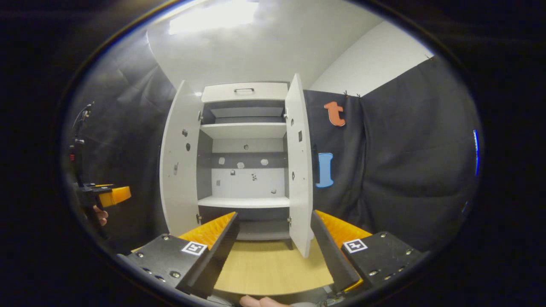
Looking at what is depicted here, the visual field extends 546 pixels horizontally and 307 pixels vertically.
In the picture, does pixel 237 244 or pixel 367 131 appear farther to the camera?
pixel 367 131

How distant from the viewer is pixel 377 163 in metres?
0.92

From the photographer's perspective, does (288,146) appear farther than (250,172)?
No

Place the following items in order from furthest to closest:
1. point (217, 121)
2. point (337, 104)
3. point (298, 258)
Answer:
1. point (337, 104)
2. point (217, 121)
3. point (298, 258)

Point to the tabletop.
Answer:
(273, 268)

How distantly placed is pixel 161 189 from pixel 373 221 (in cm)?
148.3

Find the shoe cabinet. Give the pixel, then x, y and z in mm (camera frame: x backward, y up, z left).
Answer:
(245, 170), at (-921, -109, 196)

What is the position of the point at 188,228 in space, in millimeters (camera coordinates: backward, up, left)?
(-444, -367, 385)

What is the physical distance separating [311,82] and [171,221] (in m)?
2.93

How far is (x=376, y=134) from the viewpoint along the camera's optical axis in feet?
3.08

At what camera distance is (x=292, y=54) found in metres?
1.51

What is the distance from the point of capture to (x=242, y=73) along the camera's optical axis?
73.97 inches

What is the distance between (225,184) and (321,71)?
8.158 ft

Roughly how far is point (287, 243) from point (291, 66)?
258.5 cm

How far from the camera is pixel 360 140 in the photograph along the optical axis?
3.475 feet

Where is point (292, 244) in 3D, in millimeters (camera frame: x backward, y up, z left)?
(-656, -599, -113)

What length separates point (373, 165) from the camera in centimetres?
95.4

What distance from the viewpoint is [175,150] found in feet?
1.50

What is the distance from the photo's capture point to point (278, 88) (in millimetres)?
726
